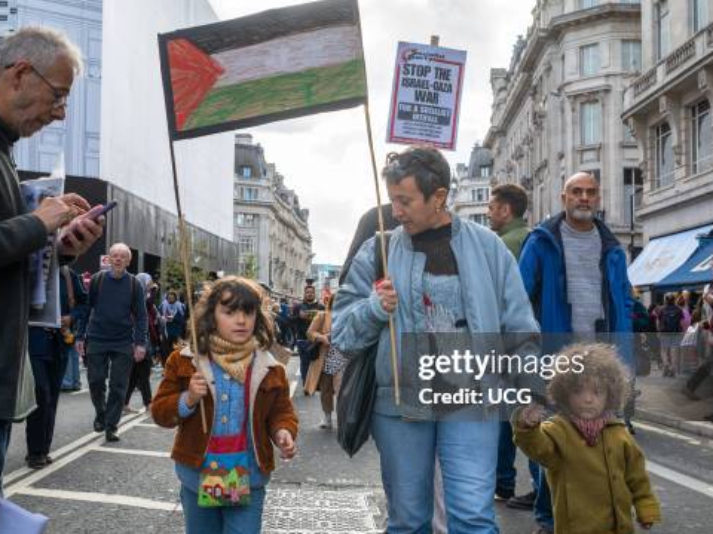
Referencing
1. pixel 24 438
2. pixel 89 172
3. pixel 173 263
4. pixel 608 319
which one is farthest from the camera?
pixel 173 263

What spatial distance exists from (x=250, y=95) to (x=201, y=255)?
4472 centimetres

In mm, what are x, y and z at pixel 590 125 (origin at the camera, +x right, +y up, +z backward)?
(12492, 7582, -47953)

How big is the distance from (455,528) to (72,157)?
104 ft

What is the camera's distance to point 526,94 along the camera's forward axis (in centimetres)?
6210

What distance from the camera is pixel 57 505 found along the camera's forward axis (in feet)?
17.9

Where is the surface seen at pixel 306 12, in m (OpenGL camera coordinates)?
(-0.21, 1.08, -3.75)

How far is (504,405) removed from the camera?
3.39m

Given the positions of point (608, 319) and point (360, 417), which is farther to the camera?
point (608, 319)

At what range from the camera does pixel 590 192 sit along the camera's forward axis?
4.90 metres

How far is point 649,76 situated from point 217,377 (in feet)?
96.0

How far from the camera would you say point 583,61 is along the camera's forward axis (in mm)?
48507

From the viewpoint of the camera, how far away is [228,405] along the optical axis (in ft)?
11.2

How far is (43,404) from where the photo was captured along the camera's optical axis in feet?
22.2

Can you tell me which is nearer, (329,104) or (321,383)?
(329,104)

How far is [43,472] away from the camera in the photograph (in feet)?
21.5

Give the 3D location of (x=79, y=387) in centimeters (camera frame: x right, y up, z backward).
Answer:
(-441, -193, -1390)

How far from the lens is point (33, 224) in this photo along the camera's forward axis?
2.31 m

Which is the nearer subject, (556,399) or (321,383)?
(556,399)

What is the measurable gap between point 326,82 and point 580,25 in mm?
47959

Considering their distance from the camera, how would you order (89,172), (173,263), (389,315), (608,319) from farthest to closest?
(173,263)
(89,172)
(608,319)
(389,315)

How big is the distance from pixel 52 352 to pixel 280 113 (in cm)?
413

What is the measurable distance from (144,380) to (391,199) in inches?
310
